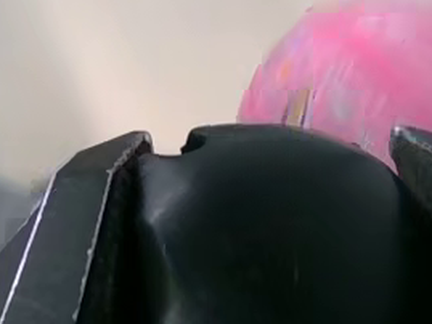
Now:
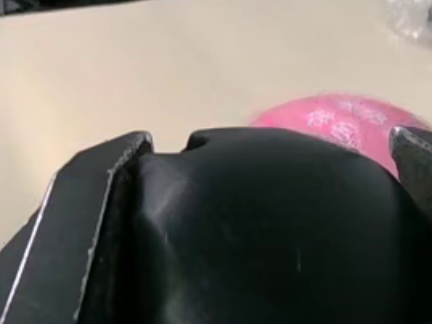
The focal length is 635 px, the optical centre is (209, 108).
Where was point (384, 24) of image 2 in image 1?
out of view
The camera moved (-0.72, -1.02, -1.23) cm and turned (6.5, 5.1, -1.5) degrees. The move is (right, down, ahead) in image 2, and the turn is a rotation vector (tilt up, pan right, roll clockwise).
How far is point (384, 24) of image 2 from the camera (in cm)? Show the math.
In image 1: out of view, so can't triangulate
Depth by eye ≈ 79.4 cm
